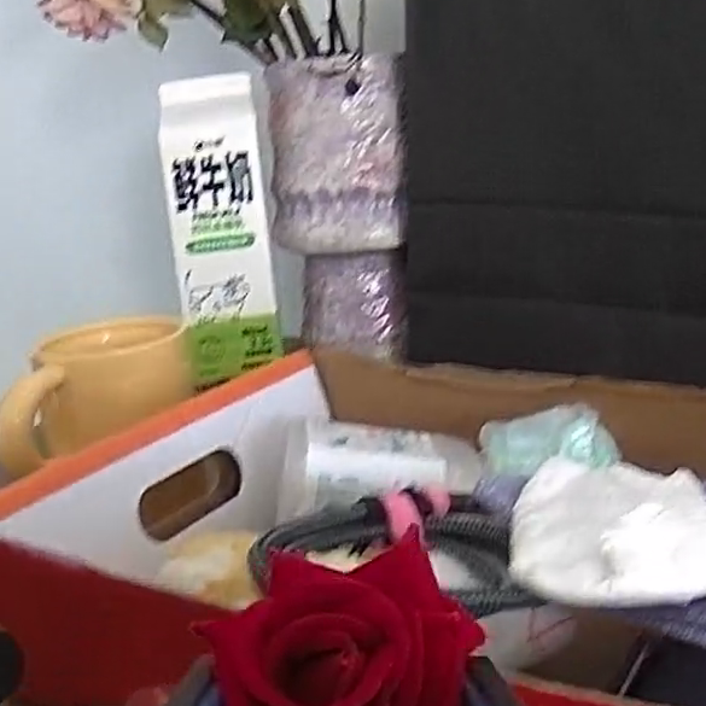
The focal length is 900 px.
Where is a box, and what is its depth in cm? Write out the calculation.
Location: (211, 153)
Opposite edges: (171, 235), (267, 224)
Apparent size = √((267 - 171)² + (235 - 224)²) = 97 px
Real size ≈ 7.1 cm
Distance from the camera = focal length × real size / apparent size = 900 × 7.1 / 97 = 65.9 cm
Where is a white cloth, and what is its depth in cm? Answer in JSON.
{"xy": [620, 535], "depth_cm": 23.3}
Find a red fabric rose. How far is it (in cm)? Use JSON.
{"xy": [339, 677], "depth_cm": 12.7}
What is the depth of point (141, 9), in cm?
59.7
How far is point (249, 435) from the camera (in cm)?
41.1
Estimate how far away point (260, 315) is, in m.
0.668
